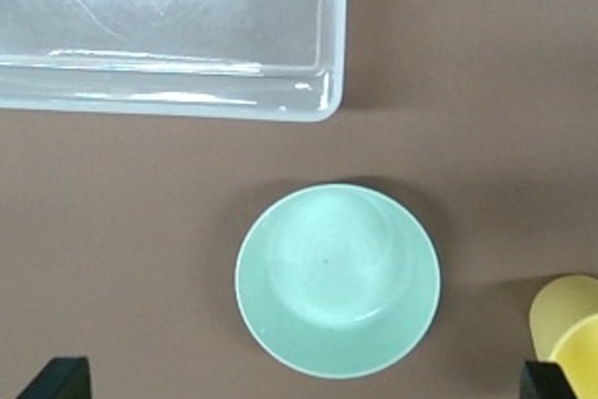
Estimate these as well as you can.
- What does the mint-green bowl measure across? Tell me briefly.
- Somewhere near 12.0 cm.
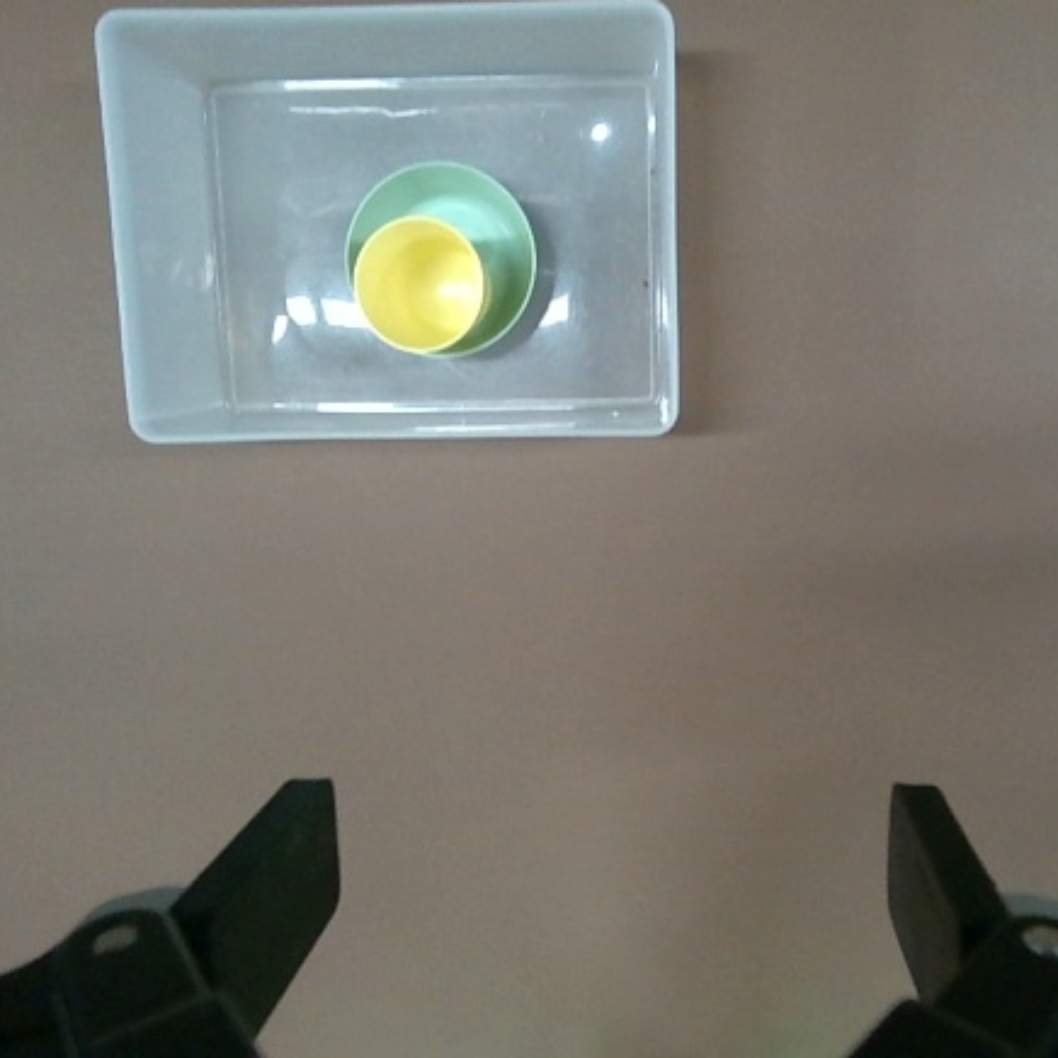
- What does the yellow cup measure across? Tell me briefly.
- Somewhere near 7.5 cm.
